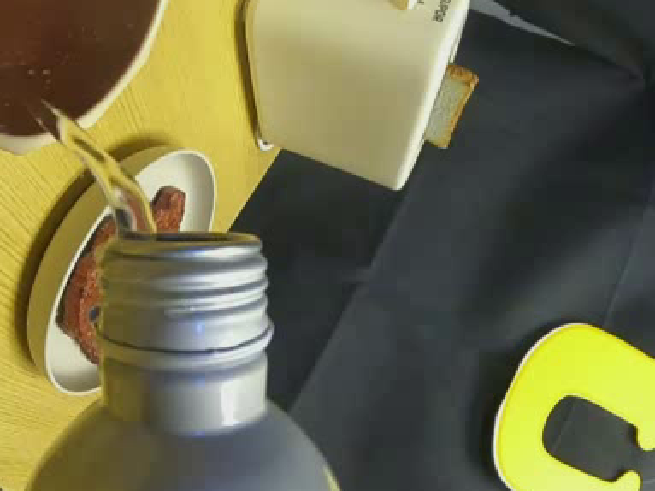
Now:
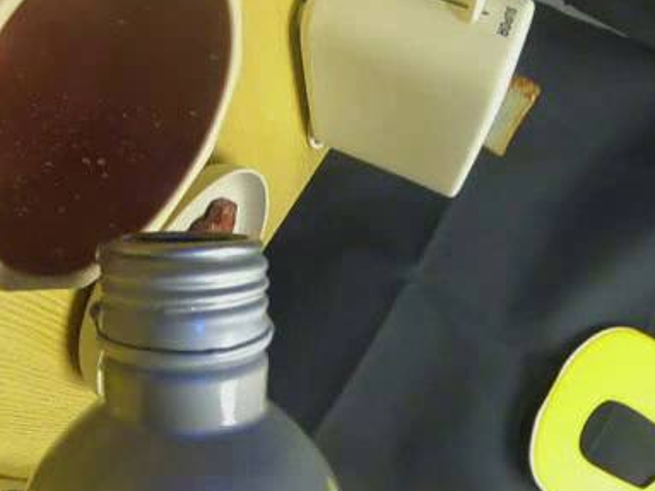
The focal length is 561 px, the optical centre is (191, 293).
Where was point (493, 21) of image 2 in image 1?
[428, 9]
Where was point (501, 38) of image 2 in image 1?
[437, 24]
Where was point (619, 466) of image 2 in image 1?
[586, 460]
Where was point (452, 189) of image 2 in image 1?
[397, 181]
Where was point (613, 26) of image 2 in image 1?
[556, 34]
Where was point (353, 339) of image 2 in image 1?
[306, 341]
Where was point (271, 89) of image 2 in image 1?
[220, 88]
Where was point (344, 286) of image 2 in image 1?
[295, 289]
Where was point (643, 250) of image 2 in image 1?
[595, 246]
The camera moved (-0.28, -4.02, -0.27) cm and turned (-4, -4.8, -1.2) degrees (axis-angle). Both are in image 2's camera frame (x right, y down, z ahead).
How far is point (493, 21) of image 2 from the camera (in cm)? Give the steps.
In image 1: (428, 9)
Lens distortion: too large to triangulate
Estimated depth: about 30.9 cm
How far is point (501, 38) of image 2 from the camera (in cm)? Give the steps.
In image 1: (437, 24)
Lens distortion: too large to triangulate
Estimated depth: about 30.7 cm
